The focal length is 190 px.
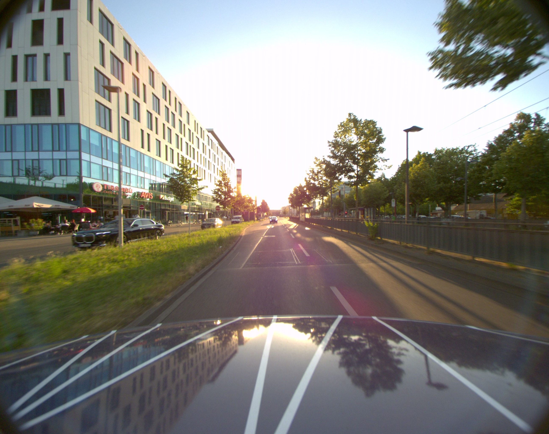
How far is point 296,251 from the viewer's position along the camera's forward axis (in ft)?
28.3

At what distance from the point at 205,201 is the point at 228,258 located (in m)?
47.7

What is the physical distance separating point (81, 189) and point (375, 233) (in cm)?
2613

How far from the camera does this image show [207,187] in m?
13.4

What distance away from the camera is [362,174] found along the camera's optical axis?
12.5 m

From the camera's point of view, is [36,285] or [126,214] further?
[126,214]

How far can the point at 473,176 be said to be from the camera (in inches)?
1042

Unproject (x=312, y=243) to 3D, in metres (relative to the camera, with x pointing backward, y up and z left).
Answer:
(-10.99, -1.39, -2.10)

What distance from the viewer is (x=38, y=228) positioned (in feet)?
49.6

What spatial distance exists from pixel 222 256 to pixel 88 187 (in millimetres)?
21431

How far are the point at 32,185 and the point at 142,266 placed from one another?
2437 cm

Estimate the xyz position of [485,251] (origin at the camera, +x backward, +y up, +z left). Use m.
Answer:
(-4.49, -0.76, -4.90)

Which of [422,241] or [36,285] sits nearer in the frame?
[36,285]

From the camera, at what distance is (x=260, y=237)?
14.7 metres

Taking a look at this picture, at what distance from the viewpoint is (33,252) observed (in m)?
9.55

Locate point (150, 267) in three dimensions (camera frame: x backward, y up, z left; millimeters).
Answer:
(-5806, -1444, 3778)

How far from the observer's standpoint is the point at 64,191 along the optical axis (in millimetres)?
18980

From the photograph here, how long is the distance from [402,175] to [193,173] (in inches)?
1930

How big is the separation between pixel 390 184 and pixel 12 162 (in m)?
68.7

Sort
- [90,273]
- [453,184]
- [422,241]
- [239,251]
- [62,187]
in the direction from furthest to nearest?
[453,184], [62,187], [239,251], [422,241], [90,273]

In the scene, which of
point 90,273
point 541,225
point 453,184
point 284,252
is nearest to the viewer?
point 90,273

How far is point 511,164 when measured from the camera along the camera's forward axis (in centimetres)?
1395
